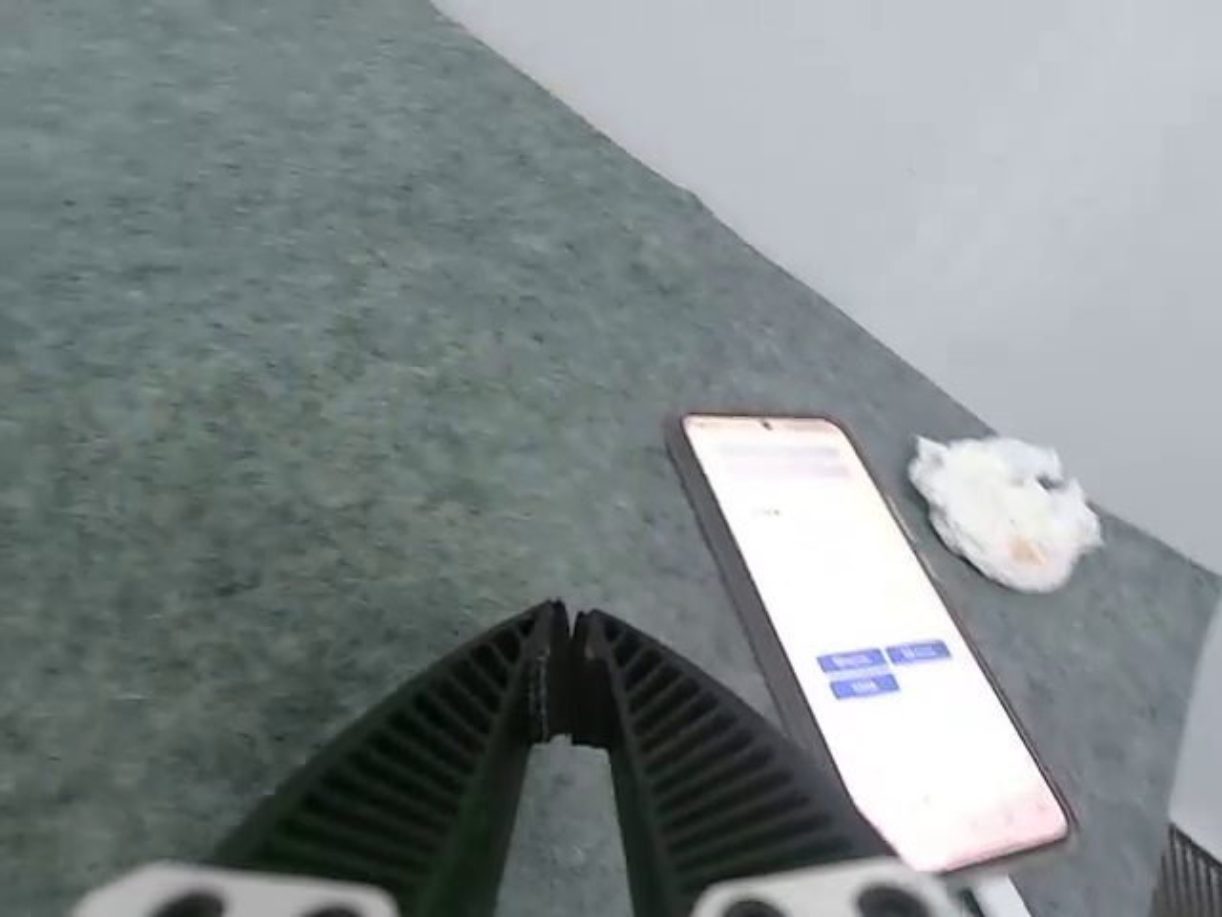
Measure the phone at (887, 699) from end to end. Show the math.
Actual span ≈ 15.8 cm
Endpoints: (719, 412), (987, 868)
Span in pixels = √((987 - 719)² + (868 - 412)²) = 529 px
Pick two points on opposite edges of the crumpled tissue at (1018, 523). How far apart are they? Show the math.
Actual span ≈ 6.6 cm
Endpoints: (957, 439), (1063, 584)
Span in pixels = √((1063 - 957)² + (584 - 439)²) = 180 px
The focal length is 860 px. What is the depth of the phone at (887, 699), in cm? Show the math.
Depth = focal length × actual span / span in pixels = 860 × 15.8 / 529 = 25.7 cm
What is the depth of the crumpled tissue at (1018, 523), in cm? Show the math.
Depth = focal length × actual span / span in pixels = 860 × 6.6 / 180 = 31.5 cm
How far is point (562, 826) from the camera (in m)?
0.198
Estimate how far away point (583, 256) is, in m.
0.344
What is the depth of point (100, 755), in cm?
17.2
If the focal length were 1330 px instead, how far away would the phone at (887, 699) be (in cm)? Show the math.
Depth = focal length × actual span / span in pixels = 1330 × 15.8 / 529 = 39.7 cm
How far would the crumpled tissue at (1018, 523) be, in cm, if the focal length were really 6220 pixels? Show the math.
Depth = focal length × actual span / span in pixels = 6220 × 6.6 / 180 = 228.1 cm
